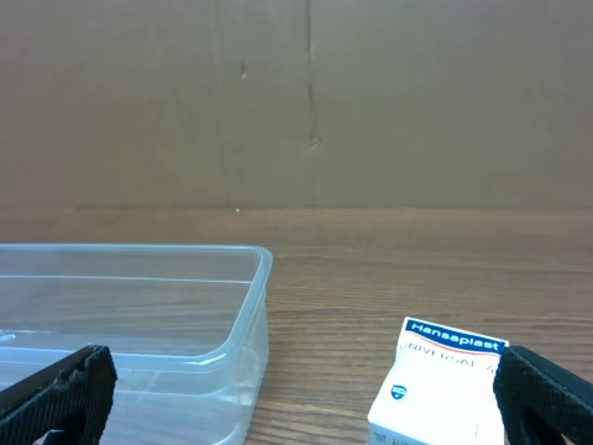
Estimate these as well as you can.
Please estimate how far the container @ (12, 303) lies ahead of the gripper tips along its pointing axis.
249 mm
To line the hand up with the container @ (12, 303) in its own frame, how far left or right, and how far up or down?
left: 284 mm and down: 166 mm
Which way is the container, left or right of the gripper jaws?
left
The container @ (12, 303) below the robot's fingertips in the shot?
no
